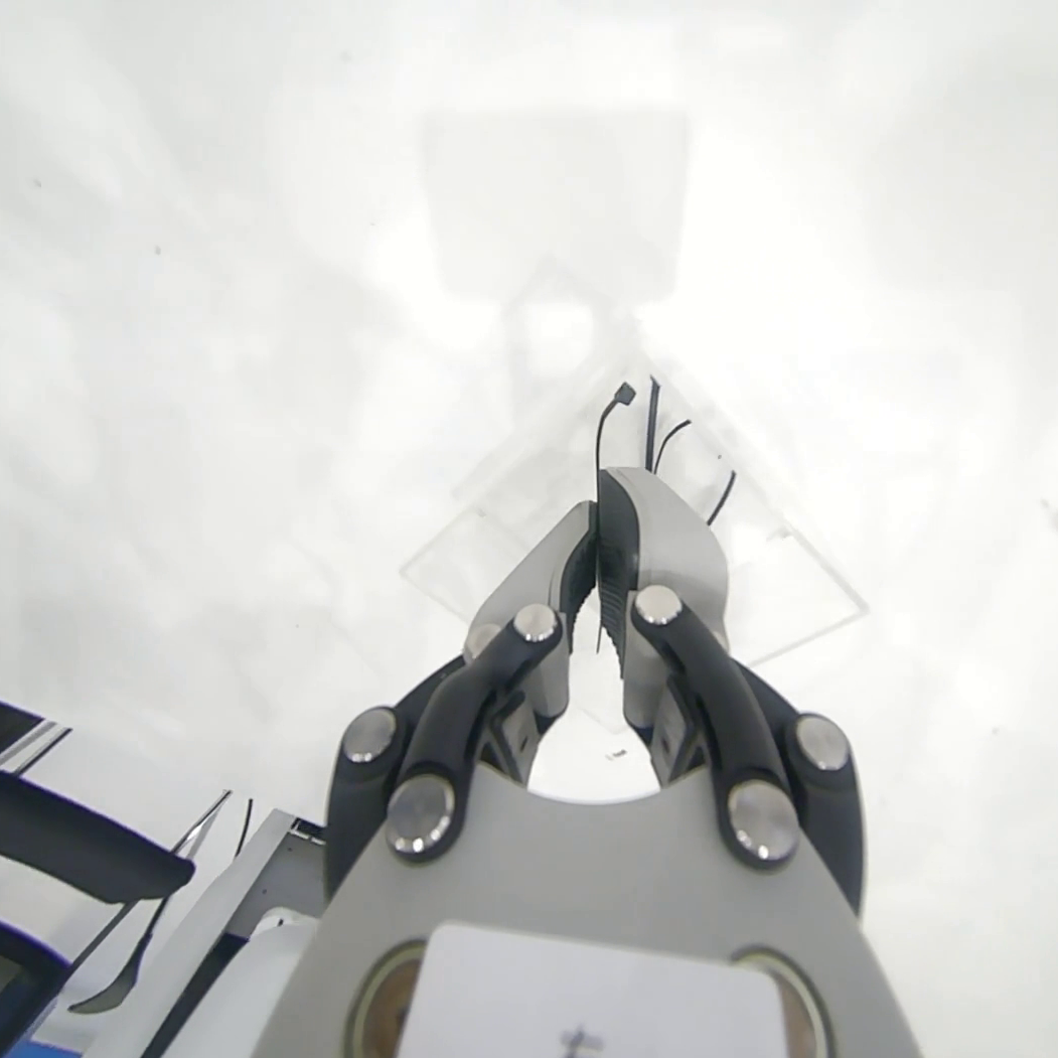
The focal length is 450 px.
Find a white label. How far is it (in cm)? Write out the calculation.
Location: (496, 995)
Endpoints: (415, 993), (778, 993)
Size in pixels = 778 - 415 = 363 px
True size: about 3.6 cm
Depth = focal length * true size / size in pixels = 450 * 3.6 / 363 = 4.5 cm
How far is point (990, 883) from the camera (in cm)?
25.1
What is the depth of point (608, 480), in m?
0.119
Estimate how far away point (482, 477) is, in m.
0.159
